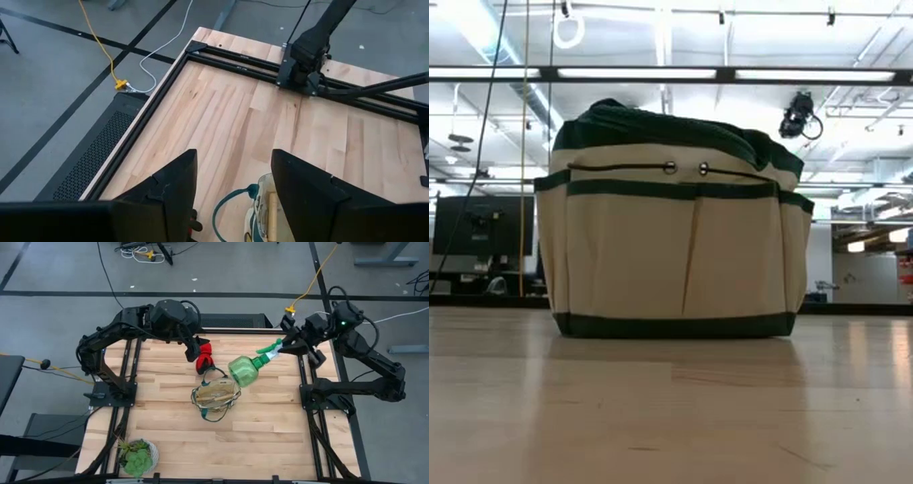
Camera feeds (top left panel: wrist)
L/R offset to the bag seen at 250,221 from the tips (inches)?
right by 1.9
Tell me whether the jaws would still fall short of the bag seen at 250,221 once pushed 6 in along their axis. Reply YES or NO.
YES.
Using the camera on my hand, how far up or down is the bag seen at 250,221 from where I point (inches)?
down by 9.1
